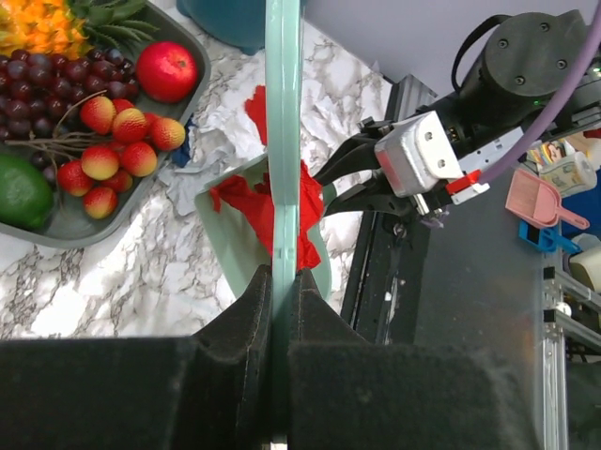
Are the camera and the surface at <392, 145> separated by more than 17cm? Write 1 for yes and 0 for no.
1

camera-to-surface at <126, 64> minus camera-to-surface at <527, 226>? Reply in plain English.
Estimated -41.9cm.

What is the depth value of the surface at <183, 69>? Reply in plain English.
Around 49.3cm.

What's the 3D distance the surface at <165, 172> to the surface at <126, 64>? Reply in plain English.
My estimate is 15.0cm.

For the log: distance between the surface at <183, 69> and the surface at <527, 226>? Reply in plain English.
The distance is about 85.0cm.

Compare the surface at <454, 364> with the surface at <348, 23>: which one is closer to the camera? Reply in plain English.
Should be the surface at <454, 364>.

